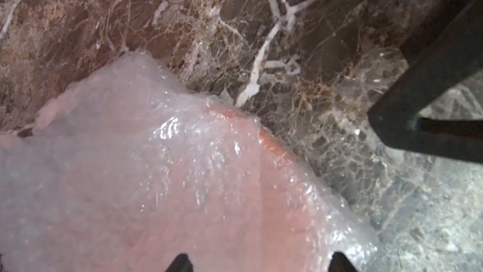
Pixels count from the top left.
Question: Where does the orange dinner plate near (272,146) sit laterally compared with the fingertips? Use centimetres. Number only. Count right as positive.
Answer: 0.7

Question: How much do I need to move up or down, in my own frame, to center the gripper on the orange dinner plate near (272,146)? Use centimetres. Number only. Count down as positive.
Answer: -0.4

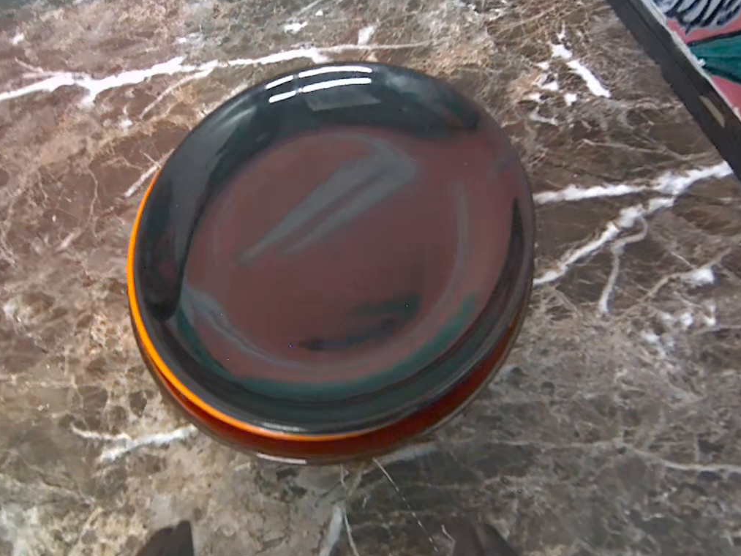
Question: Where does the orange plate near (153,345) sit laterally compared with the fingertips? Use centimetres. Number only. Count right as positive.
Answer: -5.8

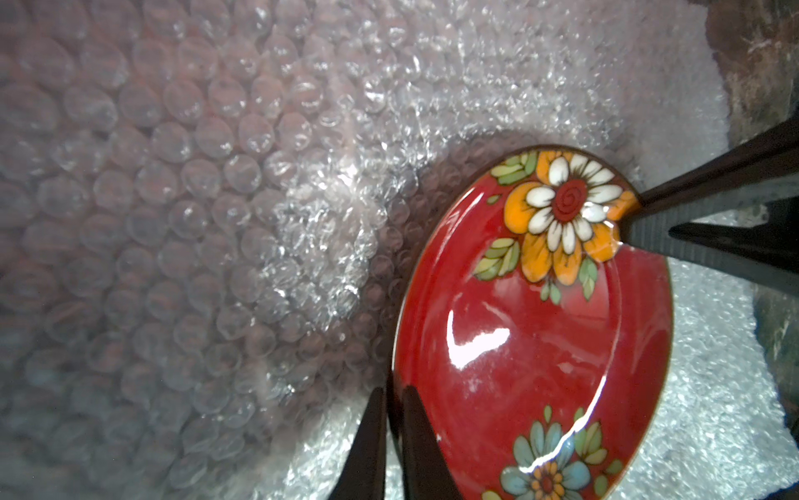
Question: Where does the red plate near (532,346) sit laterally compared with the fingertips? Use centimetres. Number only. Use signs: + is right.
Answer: 6.5

